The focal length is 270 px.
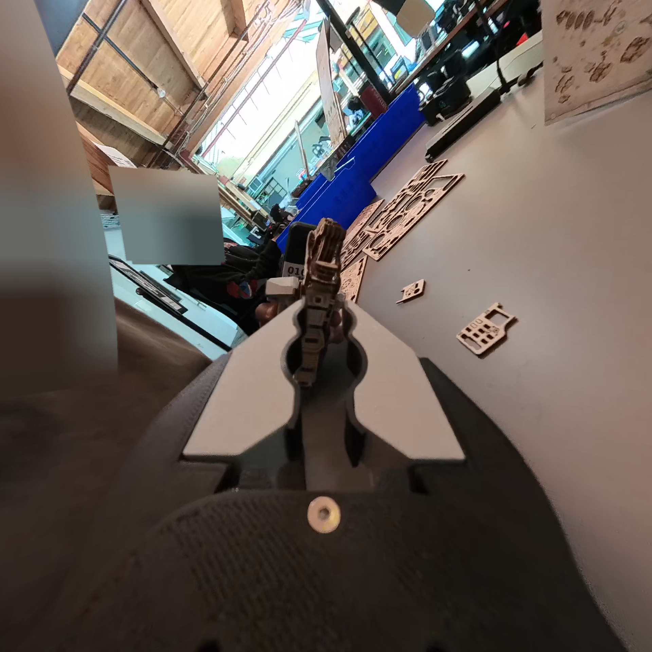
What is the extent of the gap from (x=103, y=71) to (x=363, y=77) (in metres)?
3.487

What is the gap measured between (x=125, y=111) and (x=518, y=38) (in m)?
4.636

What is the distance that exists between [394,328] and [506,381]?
0.126 meters

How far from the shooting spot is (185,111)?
4764 millimetres

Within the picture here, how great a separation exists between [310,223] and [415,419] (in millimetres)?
659

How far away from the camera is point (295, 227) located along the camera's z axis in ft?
1.075

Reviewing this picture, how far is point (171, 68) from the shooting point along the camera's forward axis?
4.041m

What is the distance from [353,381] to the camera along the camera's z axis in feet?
0.894

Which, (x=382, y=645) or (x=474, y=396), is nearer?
(x=382, y=645)

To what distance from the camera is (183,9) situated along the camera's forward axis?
3497mm

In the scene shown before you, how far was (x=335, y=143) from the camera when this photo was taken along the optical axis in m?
1.323

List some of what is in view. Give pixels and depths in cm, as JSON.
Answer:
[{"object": "layered brown plywood model", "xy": [322, 268], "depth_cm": 15.8}]

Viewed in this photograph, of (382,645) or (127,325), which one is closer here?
(382,645)

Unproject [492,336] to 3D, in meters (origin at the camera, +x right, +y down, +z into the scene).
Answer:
(0.111, 0.007, 0.183)

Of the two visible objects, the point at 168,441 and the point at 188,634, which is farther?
the point at 168,441

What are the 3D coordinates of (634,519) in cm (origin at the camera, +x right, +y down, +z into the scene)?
(10.8, 6.8, 9.6)

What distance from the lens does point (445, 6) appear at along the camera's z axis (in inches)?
99.35

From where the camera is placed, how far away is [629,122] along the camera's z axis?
8.57 inches
